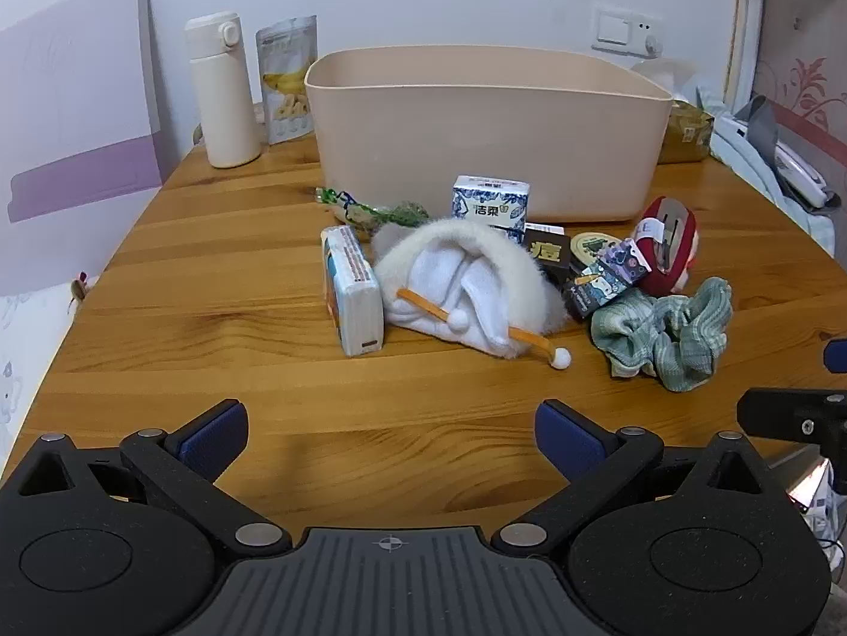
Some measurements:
3D distance between the white fluffy toy at pixel (x=455, y=280) and the green checked cloth at pixel (x=669, y=338) = 132 millimeters
depth reading for the beige plastic bin = 286 millimeters
estimated width of the white fluffy toy = 66 millimeters
the white fluffy toy len = 120 millimeters
